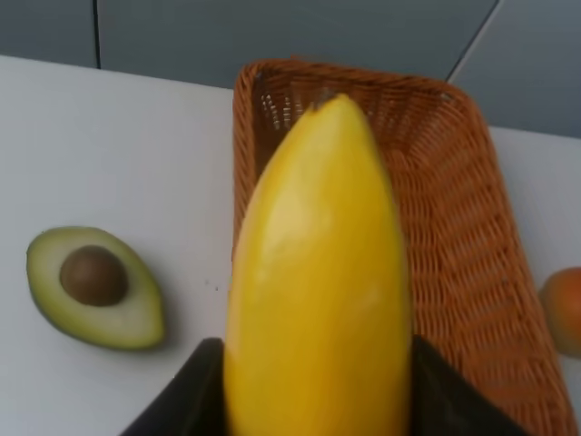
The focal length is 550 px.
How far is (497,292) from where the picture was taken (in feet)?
1.218

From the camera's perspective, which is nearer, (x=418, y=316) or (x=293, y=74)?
(x=418, y=316)

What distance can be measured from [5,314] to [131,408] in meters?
0.095

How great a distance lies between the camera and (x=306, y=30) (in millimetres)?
565

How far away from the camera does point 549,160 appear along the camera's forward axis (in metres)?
0.530

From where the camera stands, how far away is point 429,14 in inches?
22.68

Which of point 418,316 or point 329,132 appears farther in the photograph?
point 418,316

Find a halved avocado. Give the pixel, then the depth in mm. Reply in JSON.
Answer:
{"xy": [95, 286], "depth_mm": 317}

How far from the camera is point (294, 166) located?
8.8 cm

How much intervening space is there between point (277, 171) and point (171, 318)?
0.290 metres

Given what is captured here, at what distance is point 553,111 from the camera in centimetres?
72.9

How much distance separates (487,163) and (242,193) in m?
0.188

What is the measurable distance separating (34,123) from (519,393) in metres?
0.378

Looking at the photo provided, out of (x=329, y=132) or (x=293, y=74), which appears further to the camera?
(x=293, y=74)

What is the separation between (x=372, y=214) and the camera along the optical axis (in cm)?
8.4

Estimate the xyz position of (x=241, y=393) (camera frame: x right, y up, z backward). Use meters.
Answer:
(-0.008, -0.026, -0.084)

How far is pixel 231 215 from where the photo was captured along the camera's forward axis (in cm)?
41.1

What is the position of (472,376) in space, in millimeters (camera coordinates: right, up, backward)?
(117, -103, -368)

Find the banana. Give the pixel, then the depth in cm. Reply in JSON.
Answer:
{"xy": [318, 273], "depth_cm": 8.0}
